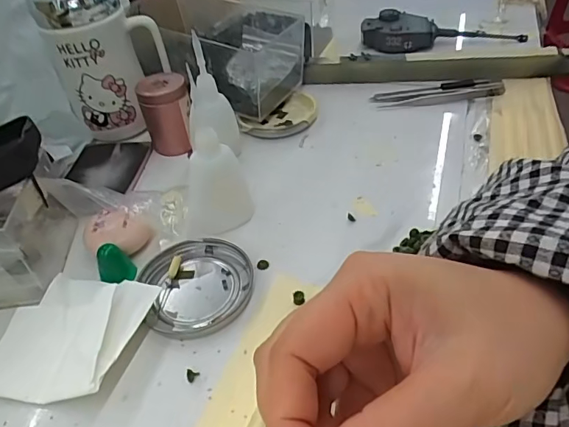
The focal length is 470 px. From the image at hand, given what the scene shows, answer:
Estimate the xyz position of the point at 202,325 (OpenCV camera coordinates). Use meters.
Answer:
(-0.052, 0.071, 0.297)

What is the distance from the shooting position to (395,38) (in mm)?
548

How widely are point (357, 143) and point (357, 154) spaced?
0.019 meters

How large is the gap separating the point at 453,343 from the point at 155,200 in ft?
0.862

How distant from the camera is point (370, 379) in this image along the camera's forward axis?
185 millimetres

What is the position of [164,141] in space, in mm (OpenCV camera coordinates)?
(-113, -67, 440)

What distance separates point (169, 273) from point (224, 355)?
0.078 metres

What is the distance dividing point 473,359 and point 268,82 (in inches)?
14.76

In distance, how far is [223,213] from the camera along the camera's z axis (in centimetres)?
35.4

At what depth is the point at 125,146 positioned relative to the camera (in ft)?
1.483

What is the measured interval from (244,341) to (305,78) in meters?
0.333

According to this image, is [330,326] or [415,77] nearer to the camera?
[330,326]

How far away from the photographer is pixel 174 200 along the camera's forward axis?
36.6 centimetres

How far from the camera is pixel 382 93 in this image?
0.490m

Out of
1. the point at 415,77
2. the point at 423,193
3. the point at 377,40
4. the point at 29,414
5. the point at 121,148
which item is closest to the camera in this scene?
the point at 29,414

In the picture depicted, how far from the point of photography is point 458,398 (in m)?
0.143

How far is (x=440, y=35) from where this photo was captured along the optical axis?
0.560 meters

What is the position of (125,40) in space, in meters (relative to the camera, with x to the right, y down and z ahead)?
(-0.148, -0.161, 0.435)

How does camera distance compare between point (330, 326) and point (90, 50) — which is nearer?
point (330, 326)

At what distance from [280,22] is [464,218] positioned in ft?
1.060

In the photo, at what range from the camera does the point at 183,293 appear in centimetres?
32.1

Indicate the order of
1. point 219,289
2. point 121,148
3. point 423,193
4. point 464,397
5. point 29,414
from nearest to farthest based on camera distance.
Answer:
point 464,397 → point 29,414 → point 219,289 → point 423,193 → point 121,148

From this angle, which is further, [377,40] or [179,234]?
[377,40]
